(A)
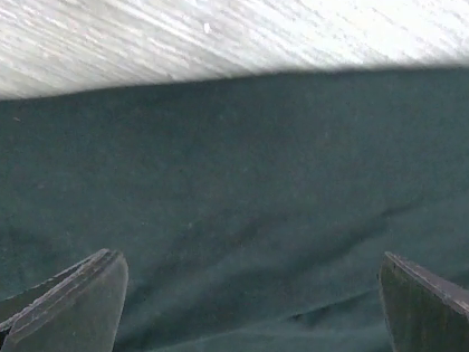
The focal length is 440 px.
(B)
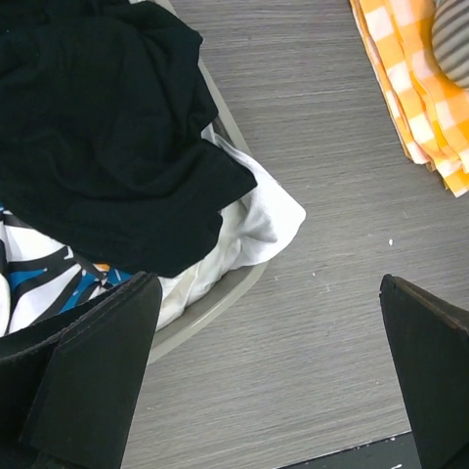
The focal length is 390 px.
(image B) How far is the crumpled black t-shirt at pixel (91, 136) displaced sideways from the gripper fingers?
Approximately 4.6 inches left.
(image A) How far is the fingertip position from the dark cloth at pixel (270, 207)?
About 4.1 inches straight-line.
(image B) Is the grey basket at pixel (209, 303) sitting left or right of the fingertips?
Should be left.
